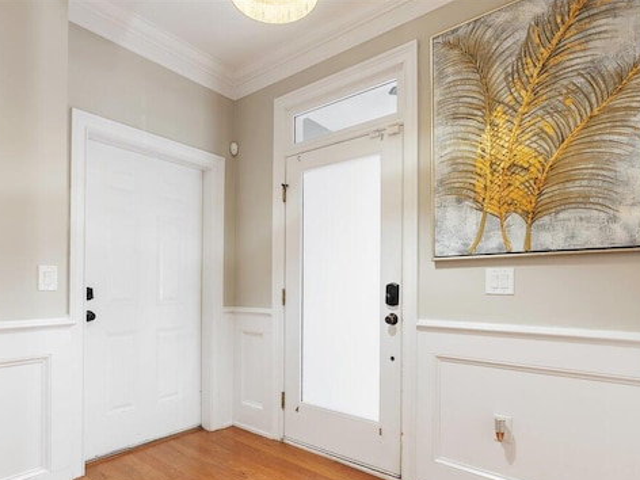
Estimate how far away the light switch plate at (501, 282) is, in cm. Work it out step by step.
Edge pixels: (484, 281), (514, 281)
Physical size ≈ 14.6 cm
Apparent size = 514 - 484 = 30 px
Focal length ≈ 380 px
Depth = focal length · physical size / apparent size = 380 · 14.6 / 30 = 184.9 cm
